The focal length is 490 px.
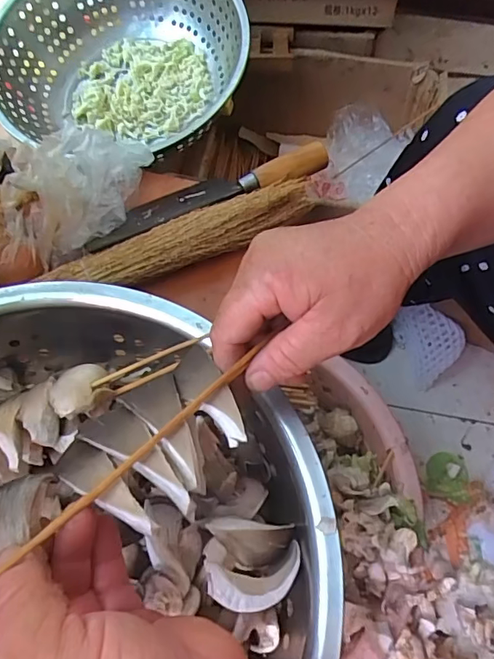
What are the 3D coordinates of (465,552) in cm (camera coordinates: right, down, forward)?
(27.9, 28.3, 64.5)

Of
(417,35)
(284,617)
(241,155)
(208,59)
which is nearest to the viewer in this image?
(284,617)

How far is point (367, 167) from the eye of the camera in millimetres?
811

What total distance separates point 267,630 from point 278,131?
2.641 feet

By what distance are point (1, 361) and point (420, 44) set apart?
1165 millimetres

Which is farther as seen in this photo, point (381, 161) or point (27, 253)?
point (381, 161)

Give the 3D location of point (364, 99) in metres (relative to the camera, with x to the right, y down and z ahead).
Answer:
(0.198, -0.388, 0.809)

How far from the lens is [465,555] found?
0.644 meters

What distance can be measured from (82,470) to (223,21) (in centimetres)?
62.8

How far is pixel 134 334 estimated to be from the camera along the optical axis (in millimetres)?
385

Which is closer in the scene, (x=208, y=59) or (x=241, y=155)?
(x=208, y=59)

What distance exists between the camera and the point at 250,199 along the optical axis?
1.605 feet

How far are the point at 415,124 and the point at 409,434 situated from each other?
482 mm

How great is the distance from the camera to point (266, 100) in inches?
32.32

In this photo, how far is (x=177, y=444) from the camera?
0.241m

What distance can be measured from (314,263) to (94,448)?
141 millimetres

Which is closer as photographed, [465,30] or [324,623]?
[324,623]

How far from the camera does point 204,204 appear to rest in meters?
0.496

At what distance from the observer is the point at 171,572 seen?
32.0 centimetres

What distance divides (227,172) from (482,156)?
0.736 metres

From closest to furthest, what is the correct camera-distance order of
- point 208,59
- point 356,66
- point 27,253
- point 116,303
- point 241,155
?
point 116,303
point 27,253
point 208,59
point 356,66
point 241,155

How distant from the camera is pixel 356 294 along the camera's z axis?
239 mm

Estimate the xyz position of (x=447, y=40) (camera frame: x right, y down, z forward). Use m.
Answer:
(0.478, -0.688, 1.134)
